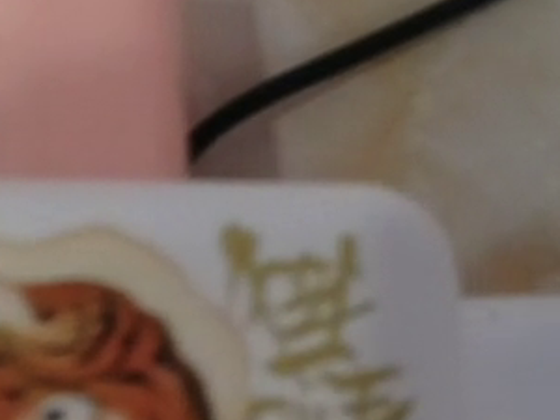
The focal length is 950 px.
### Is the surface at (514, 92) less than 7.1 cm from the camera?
no

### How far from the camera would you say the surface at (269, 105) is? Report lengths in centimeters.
about 14.9 cm

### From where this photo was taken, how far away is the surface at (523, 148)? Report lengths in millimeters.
about 150 mm

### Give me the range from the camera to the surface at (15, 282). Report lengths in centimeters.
about 7.8 cm

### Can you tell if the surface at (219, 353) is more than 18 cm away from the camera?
no

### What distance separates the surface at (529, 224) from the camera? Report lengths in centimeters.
about 15.0 cm

